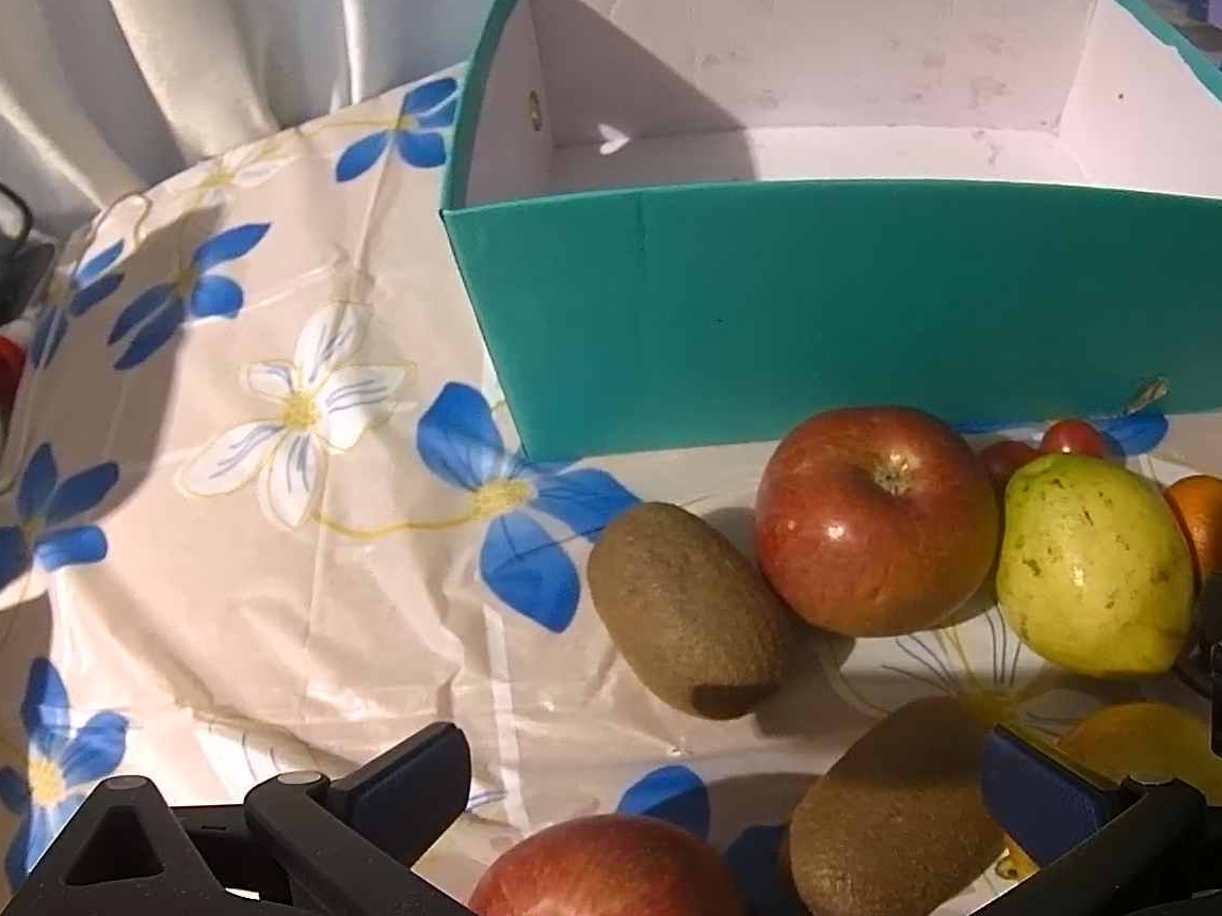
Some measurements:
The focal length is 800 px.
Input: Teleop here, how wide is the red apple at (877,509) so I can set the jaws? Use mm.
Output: Approx. 66 millimetres
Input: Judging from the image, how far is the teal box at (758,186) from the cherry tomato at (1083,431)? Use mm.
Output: Approx. 141 millimetres
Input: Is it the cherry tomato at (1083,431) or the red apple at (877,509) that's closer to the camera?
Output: The red apple
